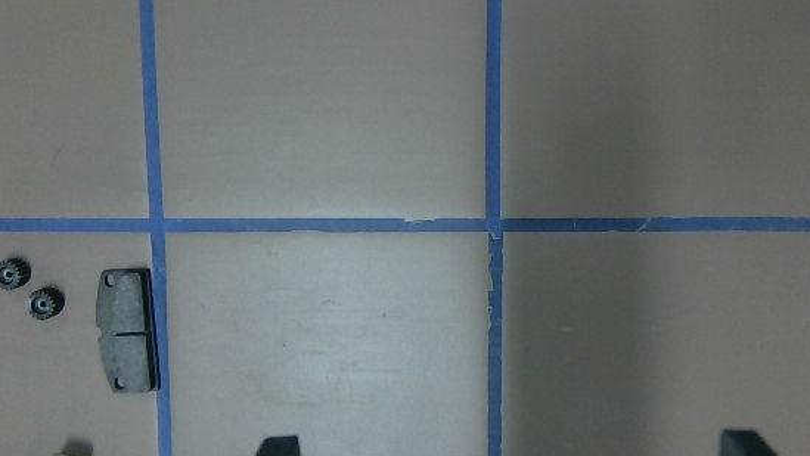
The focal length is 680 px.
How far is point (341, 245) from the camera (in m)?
0.482
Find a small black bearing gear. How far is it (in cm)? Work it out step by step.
Position in the image: (46, 301)
Edge pixels: (29, 311), (62, 294)
Size in the image = √((62 − 29)² + (311 − 294)²) = 37 px
Physical size ≈ 2.5 cm
Distance from the camera = focal length × physical size ÷ size in the image = 680 × 2.5 ÷ 37 = 45.9 cm
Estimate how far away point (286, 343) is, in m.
0.490
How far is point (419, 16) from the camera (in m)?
0.466
